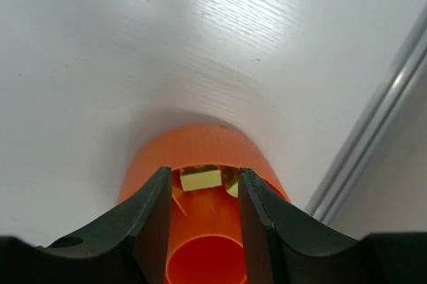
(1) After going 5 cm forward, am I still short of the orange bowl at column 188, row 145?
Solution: yep
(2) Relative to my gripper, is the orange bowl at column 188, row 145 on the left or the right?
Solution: left
